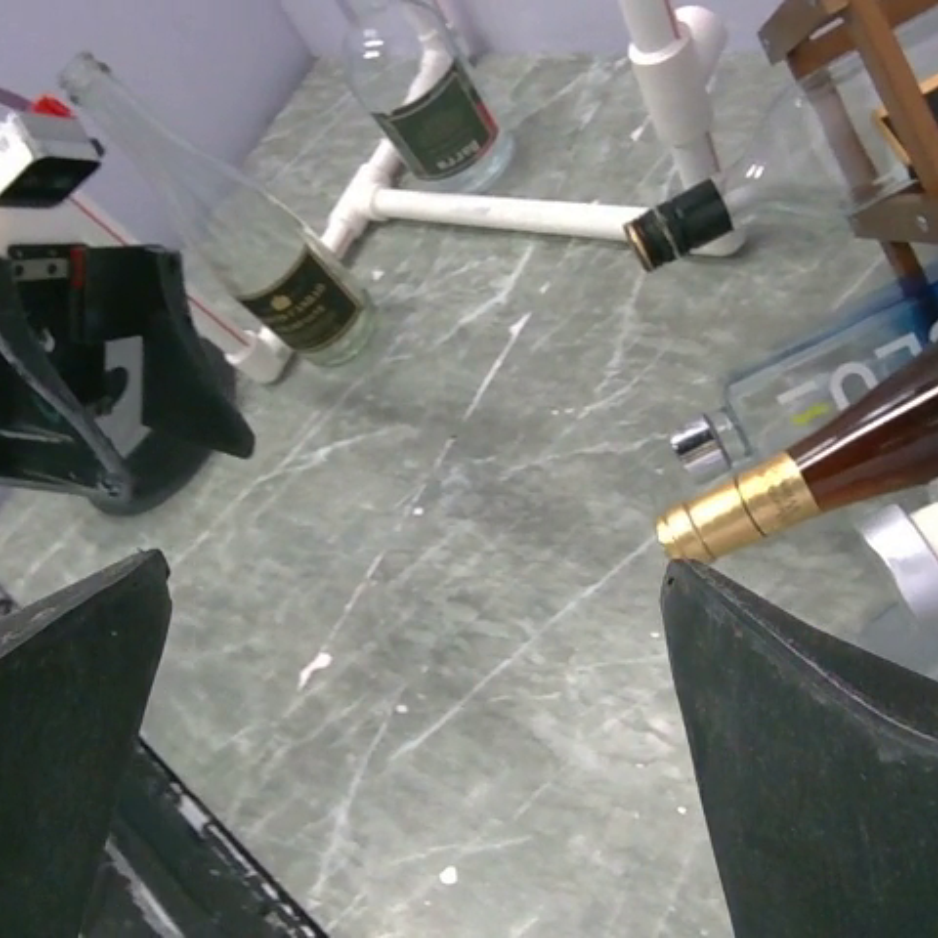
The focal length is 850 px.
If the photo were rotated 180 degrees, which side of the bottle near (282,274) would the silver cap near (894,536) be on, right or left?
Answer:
Left.
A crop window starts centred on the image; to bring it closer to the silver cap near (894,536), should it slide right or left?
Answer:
Right.
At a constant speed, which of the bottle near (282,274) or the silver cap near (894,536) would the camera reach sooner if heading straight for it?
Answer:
The silver cap.
